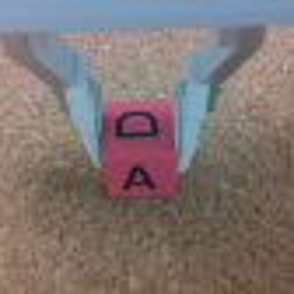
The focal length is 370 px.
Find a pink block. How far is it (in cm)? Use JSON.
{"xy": [141, 155], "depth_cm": 17.3}
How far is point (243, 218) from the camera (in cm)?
18.4
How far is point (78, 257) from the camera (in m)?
0.174
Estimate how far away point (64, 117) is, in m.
0.225
